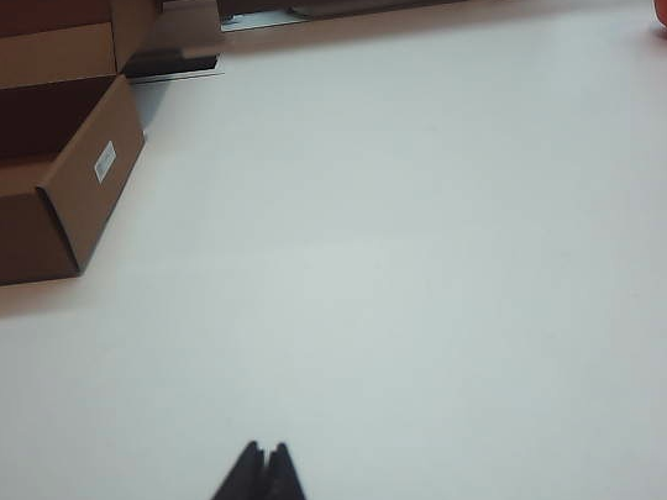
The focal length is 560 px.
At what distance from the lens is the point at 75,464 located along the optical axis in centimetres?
23.6

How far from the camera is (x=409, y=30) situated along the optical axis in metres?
0.645

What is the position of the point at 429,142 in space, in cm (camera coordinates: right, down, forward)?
(7.3, -8.2, 42.9)

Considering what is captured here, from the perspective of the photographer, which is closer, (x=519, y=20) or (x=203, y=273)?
(x=203, y=273)

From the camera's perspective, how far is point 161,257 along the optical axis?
348mm

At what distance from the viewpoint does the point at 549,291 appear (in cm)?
29.0

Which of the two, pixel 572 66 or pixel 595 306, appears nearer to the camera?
pixel 595 306

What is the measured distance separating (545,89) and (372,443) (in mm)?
369

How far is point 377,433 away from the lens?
233 millimetres

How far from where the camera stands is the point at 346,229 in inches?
13.85

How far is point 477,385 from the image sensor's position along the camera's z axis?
248mm

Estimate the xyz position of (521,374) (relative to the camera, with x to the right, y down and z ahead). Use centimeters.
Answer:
(8.3, 5.5, 25.0)

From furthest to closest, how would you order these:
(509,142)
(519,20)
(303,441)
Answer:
(519,20) → (509,142) → (303,441)

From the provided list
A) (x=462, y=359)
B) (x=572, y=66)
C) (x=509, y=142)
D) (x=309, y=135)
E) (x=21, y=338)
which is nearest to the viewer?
(x=462, y=359)

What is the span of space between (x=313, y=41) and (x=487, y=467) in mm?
549

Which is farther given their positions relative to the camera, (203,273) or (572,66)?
(572,66)

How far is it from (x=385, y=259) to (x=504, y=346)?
0.283 ft

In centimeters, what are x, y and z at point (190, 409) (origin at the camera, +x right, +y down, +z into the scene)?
(-6.4, 7.2, 25.3)

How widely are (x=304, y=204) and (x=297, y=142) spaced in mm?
93

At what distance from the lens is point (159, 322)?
301 mm

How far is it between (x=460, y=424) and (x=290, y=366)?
3.21 inches

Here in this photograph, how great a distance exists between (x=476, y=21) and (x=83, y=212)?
1.620ft

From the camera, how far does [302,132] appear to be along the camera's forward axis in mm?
467
